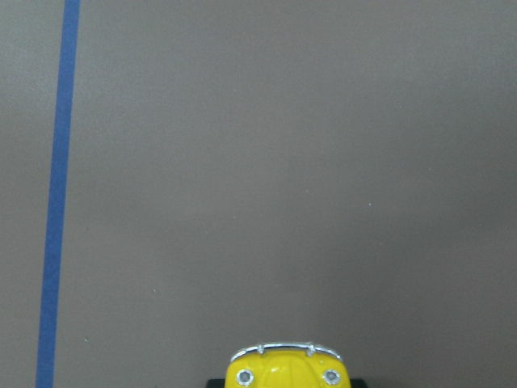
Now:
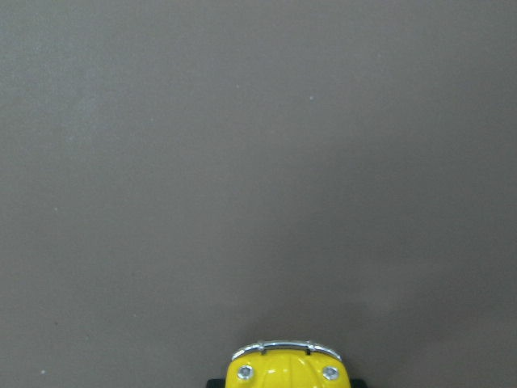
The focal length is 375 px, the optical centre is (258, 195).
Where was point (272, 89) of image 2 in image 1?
[336, 193]
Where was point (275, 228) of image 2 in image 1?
[336, 314]
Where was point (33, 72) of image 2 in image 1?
[133, 170]
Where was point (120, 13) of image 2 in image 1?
[207, 121]
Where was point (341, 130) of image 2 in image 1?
[394, 232]
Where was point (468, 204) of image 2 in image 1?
[500, 302]
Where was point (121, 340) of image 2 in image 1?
out of view
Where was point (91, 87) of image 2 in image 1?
[183, 185]
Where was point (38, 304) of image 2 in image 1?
[138, 368]
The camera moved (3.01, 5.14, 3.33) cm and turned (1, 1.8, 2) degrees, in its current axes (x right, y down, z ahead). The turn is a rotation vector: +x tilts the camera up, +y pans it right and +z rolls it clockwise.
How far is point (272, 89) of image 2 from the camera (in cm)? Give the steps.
Match in image 1: (336, 193)
Lens distortion: small
Without the rotation = (336, 193) rotated by (-1, -1.8, -2) degrees = (324, 197)
Parallax in y = 197 - 89 = 108 px
Pixels from centre = 197 - 195 = 2 px
Depth = (focal length * move down - pixels from centre * move ahead) / parallax = (375 * 5.14 - 2 * 3.33) / 108 = (1927.5 - 6.66) / 108 = 1920.84 / 108 = 17.8 cm
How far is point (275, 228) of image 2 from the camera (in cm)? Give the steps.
Match in image 1: (336, 314)
Lens distortion: small
Without the rotation = (336, 314) rotated by (-1, -1.8, -2) degrees = (328, 318)
Parallax in y = 318 - 228 = 90 px
Pixels from centre = 318 - 195 = 123 px
Depth = (focal length * move down - pixels from centre * move ahead) / parallax = (375 * 5.14 - 123 * 3.33) / 90 = (1927.5 - 409.59) / 90 = 1517.91 / 90 = 16.9 cm
